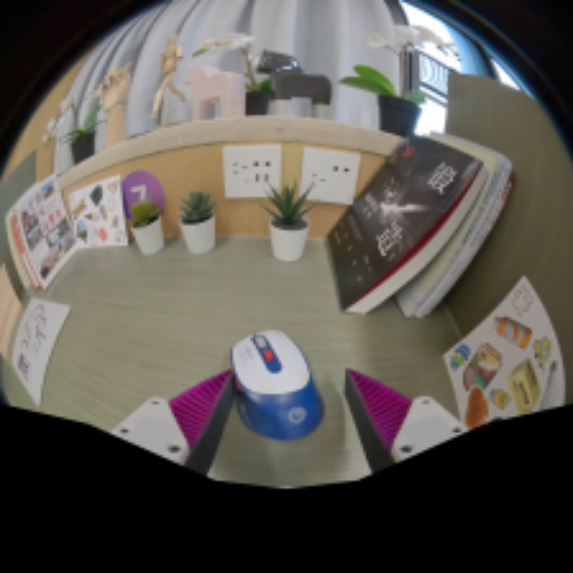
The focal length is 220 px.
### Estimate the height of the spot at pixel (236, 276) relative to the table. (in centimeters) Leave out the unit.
0.0

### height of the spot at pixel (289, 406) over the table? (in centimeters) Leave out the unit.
3.3

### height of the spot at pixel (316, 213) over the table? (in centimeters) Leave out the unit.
5.0

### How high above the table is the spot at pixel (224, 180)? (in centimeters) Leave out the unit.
10.8

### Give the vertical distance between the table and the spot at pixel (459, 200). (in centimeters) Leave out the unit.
16.9

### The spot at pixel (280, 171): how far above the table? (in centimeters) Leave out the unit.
12.2

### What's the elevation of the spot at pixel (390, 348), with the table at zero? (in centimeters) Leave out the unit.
0.0

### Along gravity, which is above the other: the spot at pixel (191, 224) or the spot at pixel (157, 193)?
spot at pixel (157, 193)

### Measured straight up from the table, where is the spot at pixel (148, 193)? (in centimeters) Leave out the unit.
9.5

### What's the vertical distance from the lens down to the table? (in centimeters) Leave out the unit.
20.5

